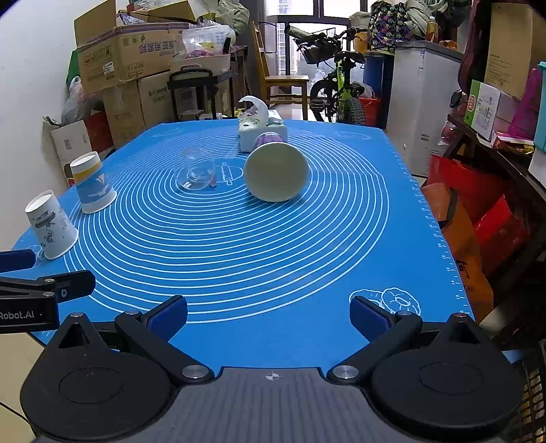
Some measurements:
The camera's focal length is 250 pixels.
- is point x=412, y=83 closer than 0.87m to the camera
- no
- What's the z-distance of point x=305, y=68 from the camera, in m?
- 2.573m
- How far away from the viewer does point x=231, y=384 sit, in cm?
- 5.3cm
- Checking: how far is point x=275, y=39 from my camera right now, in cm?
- 213.6cm
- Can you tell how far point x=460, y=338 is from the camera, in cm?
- 7.3cm
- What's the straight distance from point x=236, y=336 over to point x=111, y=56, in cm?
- 97.0cm
